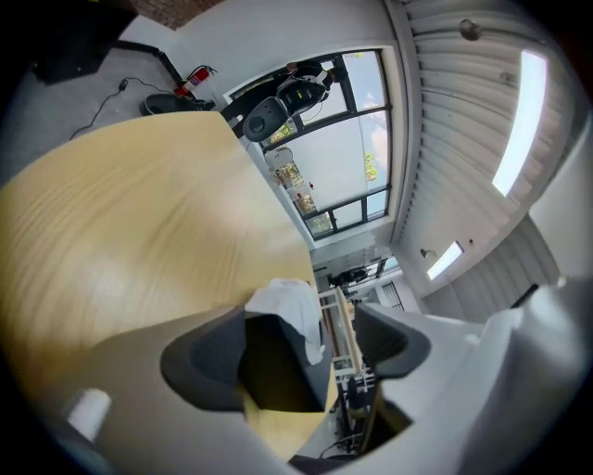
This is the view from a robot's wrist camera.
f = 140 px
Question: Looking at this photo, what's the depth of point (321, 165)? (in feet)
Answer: 7.4 ft

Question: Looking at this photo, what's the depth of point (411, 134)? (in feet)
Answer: 4.9 ft

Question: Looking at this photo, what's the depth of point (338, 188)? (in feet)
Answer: 8.7 ft

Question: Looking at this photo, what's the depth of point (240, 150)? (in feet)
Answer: 1.1 ft

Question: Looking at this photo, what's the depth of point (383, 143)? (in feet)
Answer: 6.6 ft

